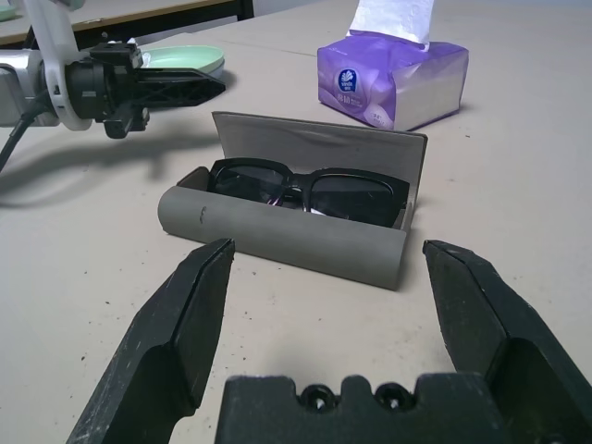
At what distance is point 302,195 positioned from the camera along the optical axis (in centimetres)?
23.1

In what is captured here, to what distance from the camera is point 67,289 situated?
20.3cm

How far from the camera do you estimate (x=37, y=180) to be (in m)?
0.303

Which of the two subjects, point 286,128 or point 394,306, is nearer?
point 394,306

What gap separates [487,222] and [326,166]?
0.112m

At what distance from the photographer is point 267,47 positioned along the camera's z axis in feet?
2.101

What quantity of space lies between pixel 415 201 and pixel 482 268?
0.158 meters

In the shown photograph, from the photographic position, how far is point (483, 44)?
1.940 ft

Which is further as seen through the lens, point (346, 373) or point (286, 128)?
point (286, 128)

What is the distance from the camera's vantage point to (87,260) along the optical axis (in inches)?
8.74

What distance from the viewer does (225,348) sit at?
0.170 m

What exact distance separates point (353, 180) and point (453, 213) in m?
0.073

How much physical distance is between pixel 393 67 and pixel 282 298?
0.768ft

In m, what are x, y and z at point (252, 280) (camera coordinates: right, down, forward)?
(-0.022, 0.033, 0.203)

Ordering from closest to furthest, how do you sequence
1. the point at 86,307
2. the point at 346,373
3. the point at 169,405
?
1. the point at 169,405
2. the point at 346,373
3. the point at 86,307

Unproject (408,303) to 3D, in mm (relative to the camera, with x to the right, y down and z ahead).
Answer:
(60, 42, 186)

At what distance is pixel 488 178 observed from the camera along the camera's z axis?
27.5cm

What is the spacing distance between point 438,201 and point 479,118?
0.163 m

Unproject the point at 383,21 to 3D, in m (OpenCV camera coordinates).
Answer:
(0.091, -0.197, 0.359)

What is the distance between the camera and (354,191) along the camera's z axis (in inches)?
8.91

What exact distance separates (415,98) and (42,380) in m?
0.336

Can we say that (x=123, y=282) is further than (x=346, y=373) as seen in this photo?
Yes

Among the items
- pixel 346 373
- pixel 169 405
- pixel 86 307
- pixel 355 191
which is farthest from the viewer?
pixel 355 191
